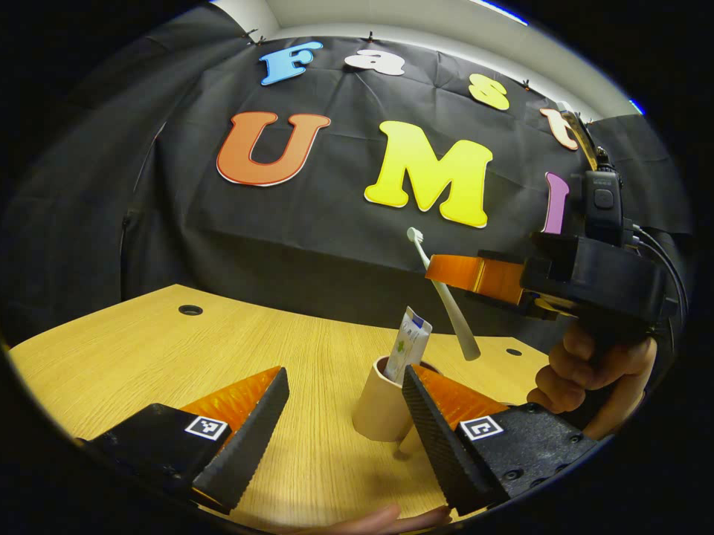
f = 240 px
What is the distance between the camera and the cup located at (378,405)? Give it in cm. Answer in JSON.
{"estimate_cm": 18.1}
What's the camera's distance to the toothpaste located at (410,342)? Give it in cm. Answer in JSON.
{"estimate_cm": 17.5}
Depth estimate for point (381,113), please. Give it in cm. Answer in JSON.
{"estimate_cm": 54.1}
Would the desk located at (175,349) be farther from the viewpoint than point (437,115)? Answer in JSON.
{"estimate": false}
Report the depth value at point (290,190). Give it in cm. Answer in JSON.
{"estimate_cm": 53.2}
depth of point (204,238)
Give it in cm. Answer in JSON.
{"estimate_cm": 51.0}
I'd like the distance from the camera to point (249,218). Give it in cm. Answer in JSON.
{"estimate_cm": 52.2}
More than 120 centimetres between the camera and point (449,170)? Answer in JSON.
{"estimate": false}
